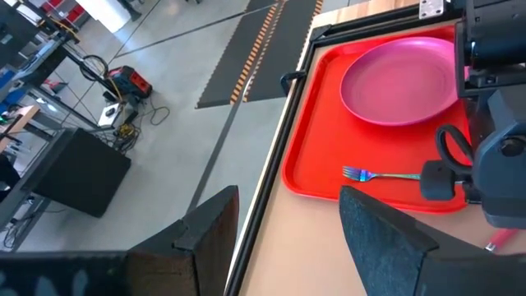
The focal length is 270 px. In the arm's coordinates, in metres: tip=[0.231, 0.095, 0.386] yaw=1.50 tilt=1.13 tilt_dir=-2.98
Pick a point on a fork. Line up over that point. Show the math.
Fork: at (386, 174)
Where the gripper would land: below the image
Error right in the image ≈ 0.057 m
Error up in the image ≈ 0.237 m
Image right, in the arm's axes = (cos(yaw), sin(yaw)) = (cos(1.50), sin(1.50)) = (0.071, 0.997)
Image up, in the arm's axes = (-sin(yaw), cos(yaw)) = (-0.997, 0.071)
Move = error right × image right + error up × image up = 0.057 × (0.071, 0.997) + 0.237 × (-0.997, 0.071) = (-0.232, 0.074) m
Goal = tip + move = (0.231, 0.095) + (-0.232, 0.074) = (-0.001, 0.169) m
Length of the move = √((-0.232)² + 0.074²) = 0.244 m
Lined up before moving (within 0.02 m)? 0.244 ≥ 0.02, so no
